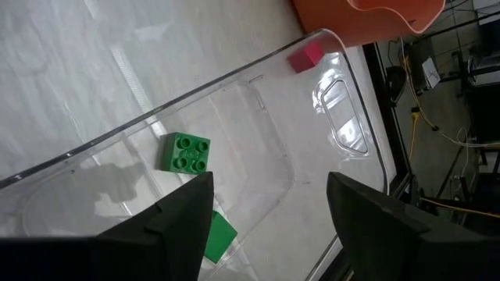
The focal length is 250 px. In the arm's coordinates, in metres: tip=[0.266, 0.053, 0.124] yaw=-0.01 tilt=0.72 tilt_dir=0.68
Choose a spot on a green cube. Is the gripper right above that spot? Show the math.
Green cube: pixel (184, 159)
Where the gripper would land: (179, 171)
Offset right in the picture ≈ 0.004 m
Offset up in the picture ≈ 0.010 m
Picture right, in the arm's axes = (cos(yaw), sin(yaw)) = (cos(-0.01), sin(-0.01)) = (1.000, -0.010)
Picture up, in the arm's axes = (-sin(yaw), cos(yaw)) = (0.010, 1.000)
Move = offset right × picture right + offset up × picture up = 0.004 × (1.000, -0.010) + 0.010 × (0.010, 1.000) = (0.004, 0.010) m
Goal = tip + move = (0.266, 0.053) + (0.004, 0.010) = (0.270, 0.063) m
Length of the move = √(0.004² + 0.010²) = 0.011 m
Lined up (within 0.02 m)? 0.011 < 0.02, so yes
